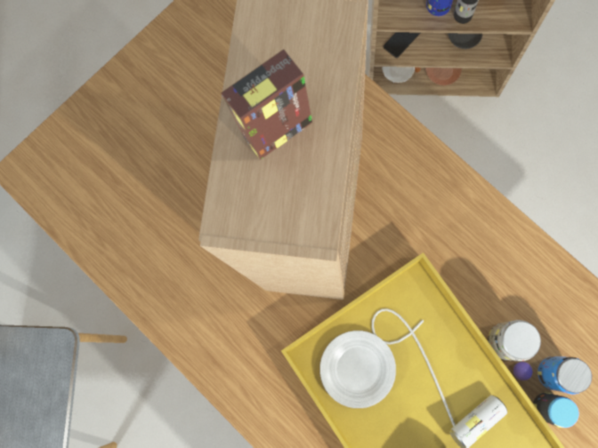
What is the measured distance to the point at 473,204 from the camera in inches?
62.22

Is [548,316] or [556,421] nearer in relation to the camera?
[556,421]

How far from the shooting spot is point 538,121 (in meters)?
2.470

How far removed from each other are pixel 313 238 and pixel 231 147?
178mm

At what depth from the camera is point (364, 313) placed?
1.549m

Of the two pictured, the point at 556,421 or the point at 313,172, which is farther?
the point at 556,421

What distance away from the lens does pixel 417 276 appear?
1.555 metres

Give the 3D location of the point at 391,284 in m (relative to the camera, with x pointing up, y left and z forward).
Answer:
(-0.148, -0.226, 1.556)

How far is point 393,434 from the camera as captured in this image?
4.888 ft

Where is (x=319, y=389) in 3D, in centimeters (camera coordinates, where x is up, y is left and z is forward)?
(-39.3, -5.0, 152.3)

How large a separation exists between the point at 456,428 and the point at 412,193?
1.863ft

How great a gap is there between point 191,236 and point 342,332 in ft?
1.455

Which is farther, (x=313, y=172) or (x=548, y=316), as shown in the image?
(x=548, y=316)

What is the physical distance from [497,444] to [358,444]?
0.323 metres

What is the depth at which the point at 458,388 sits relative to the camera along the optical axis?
58.93 inches

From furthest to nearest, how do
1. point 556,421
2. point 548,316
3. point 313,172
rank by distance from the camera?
point 548,316 → point 556,421 → point 313,172

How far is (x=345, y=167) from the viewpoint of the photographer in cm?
90.5

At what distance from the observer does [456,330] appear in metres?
1.523

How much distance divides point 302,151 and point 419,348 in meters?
0.780

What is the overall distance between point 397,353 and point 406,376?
5.7 cm

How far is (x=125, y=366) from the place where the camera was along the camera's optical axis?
2420 mm

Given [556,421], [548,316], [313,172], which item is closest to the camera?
[313,172]

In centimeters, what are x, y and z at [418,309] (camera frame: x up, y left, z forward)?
(-20.7, -28.9, 153.9)
